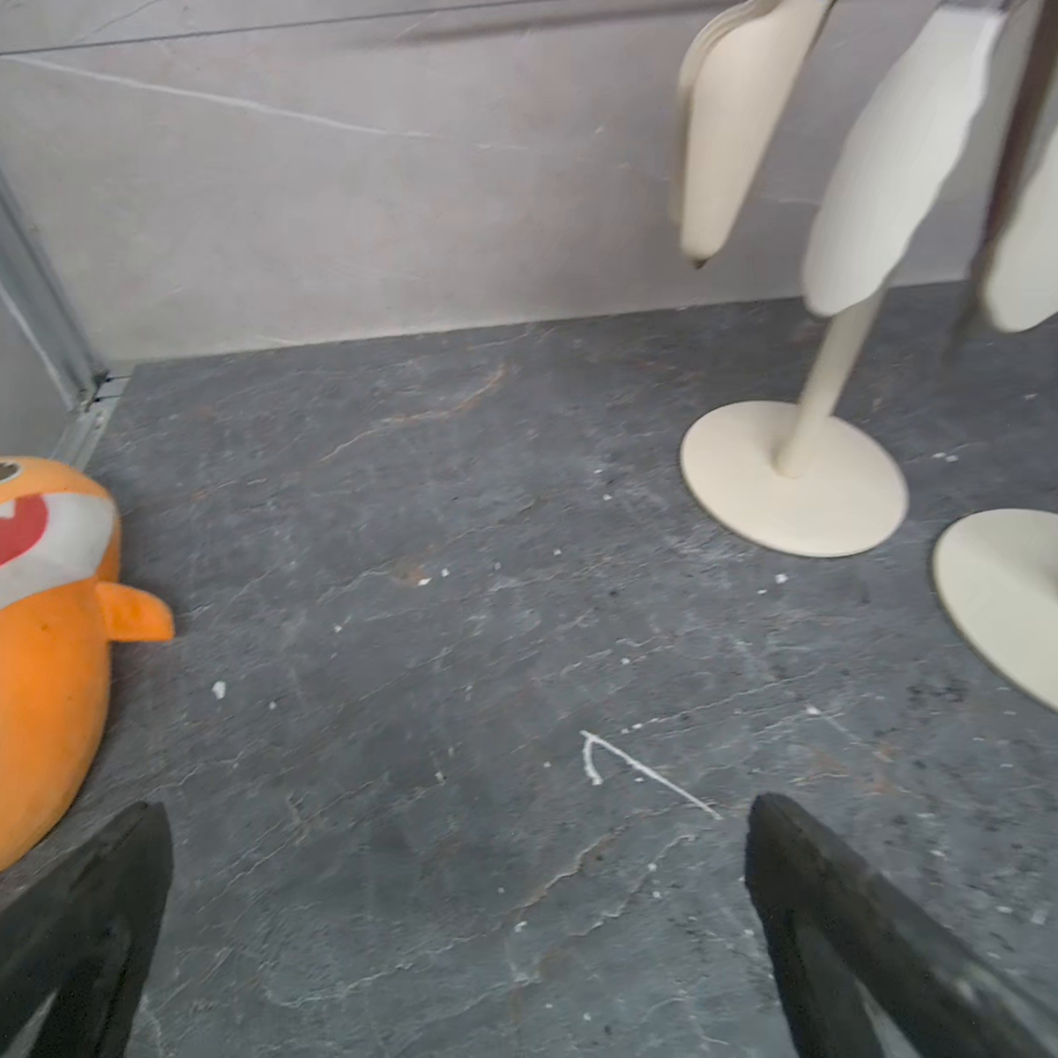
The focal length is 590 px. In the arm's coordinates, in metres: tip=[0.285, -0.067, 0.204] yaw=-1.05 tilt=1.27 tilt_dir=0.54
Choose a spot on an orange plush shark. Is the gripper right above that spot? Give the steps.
Orange plush shark: at (2, 600)
Going straight down, the gripper lands at: (492, 1028)
Error right in the image ≈ -0.233 m
Error up in the image ≈ 0.148 m
Image right, in the arm's axes = (cos(yaw), sin(yaw)) = (cos(-1.05), sin(-1.05)) = (0.498, -0.867)
Image up, in the arm's axes = (-sin(yaw), cos(yaw)) = (0.867, 0.498)
Move = error right * image right + error up * image up = -0.233 * (0.498, -0.867) + 0.148 * (0.867, 0.498) = (0.012, 0.276) m
Goal = tip + move = (0.285, -0.067) + (0.012, 0.276) = (0.297, 0.209) m
Distance to move = sqrt(0.012^2 + 0.276^2) = 0.276 m
Lined up (within 0.02 m)? 0.276 >= 0.02, so no
